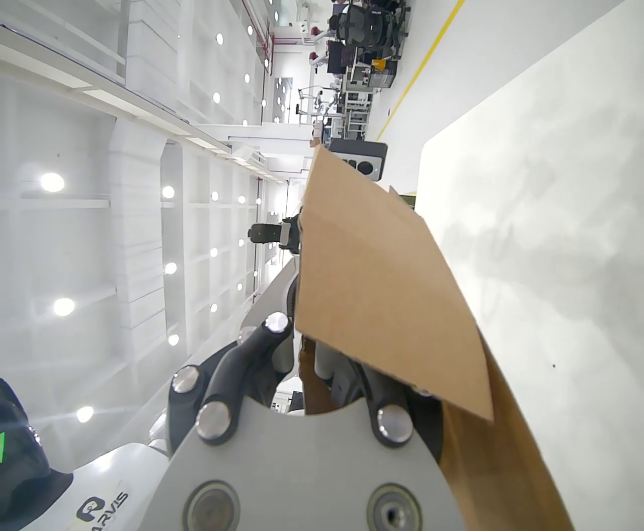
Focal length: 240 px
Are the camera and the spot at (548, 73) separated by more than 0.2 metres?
Yep.
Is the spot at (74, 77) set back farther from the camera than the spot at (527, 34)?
Yep.
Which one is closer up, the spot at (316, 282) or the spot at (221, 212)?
The spot at (316, 282).
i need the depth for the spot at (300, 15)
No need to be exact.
4.9 metres.
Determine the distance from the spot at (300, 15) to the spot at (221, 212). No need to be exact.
4.7 metres.
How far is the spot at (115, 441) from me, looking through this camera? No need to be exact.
3.3 metres.
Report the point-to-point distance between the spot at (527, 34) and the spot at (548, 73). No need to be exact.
1.1 metres.
